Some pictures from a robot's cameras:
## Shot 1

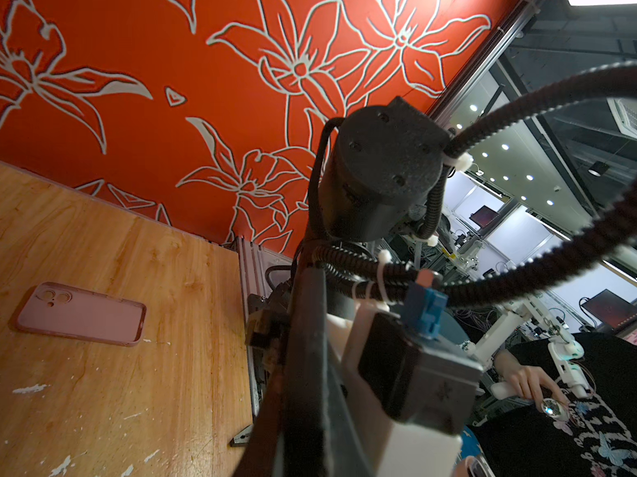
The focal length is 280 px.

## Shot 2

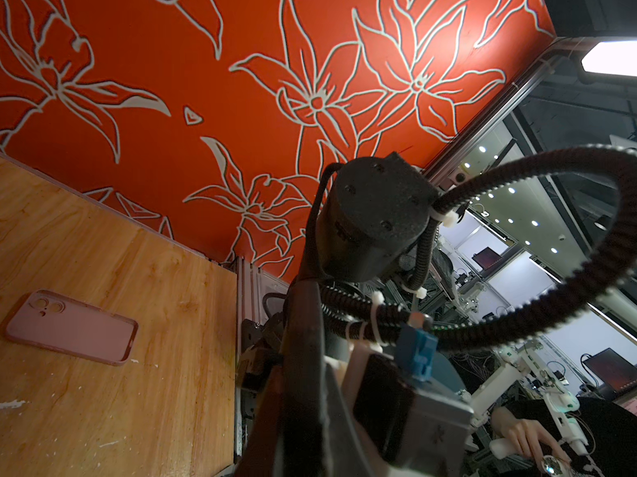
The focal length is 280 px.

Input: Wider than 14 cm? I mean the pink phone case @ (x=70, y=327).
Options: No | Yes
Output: No
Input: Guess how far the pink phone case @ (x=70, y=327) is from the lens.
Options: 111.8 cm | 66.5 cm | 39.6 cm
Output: 39.6 cm
